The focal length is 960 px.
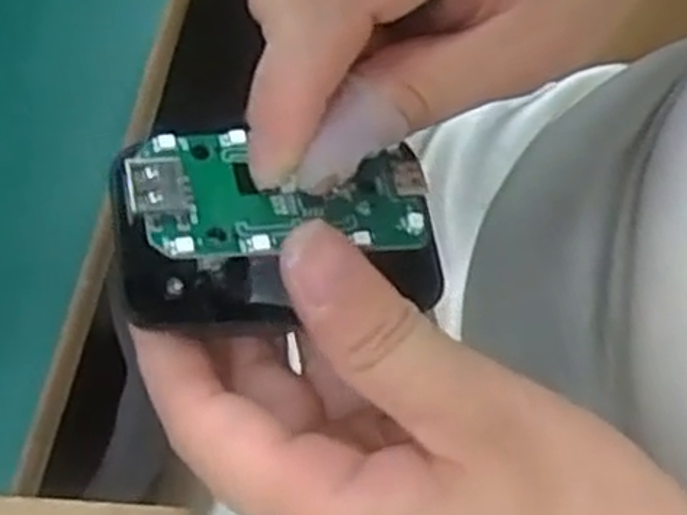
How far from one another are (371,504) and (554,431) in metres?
0.036

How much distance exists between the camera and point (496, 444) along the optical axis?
178mm

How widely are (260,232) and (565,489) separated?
2.94 inches

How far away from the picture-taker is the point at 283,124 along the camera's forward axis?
0.620 ft

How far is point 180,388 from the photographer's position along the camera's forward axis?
20.1cm

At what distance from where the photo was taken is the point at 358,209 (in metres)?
0.207

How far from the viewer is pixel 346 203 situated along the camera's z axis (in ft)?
0.680

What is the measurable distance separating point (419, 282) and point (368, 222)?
17mm

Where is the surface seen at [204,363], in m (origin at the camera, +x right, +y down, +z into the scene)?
(-0.029, 0.022, 0.205)

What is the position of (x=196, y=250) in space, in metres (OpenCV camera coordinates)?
(-0.029, -0.002, 0.191)

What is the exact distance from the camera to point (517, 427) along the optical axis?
0.595 feet

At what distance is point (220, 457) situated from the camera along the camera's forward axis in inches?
7.49

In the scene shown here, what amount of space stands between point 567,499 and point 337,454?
43 mm

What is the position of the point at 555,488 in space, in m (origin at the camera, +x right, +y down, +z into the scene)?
(0.037, 0.040, 0.175)

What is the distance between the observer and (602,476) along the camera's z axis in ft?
0.583

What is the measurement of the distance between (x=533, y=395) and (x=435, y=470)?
0.024m

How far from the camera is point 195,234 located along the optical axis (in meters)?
0.191
